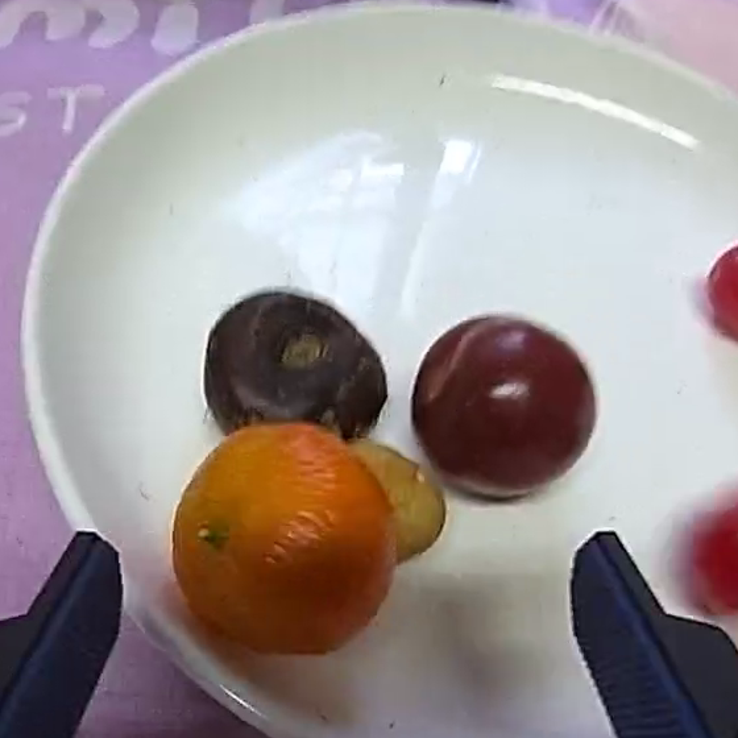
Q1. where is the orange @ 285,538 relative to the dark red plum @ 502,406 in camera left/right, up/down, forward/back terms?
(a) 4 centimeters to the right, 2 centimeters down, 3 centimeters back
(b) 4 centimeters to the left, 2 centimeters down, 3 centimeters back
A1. (b)

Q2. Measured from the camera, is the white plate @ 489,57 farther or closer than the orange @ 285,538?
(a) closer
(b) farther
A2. (b)

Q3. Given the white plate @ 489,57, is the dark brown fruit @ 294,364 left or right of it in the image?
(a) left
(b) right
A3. (a)

